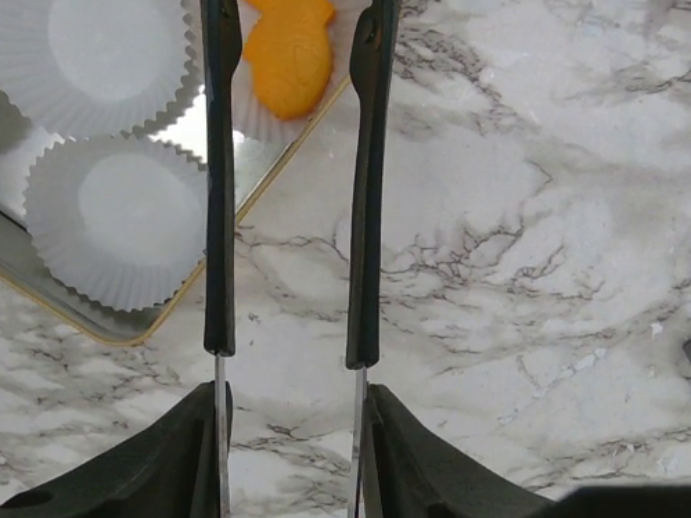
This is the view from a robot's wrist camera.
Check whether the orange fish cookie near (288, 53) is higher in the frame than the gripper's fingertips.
yes

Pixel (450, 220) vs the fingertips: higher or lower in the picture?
higher

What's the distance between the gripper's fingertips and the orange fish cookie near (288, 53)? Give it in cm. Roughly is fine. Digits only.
15

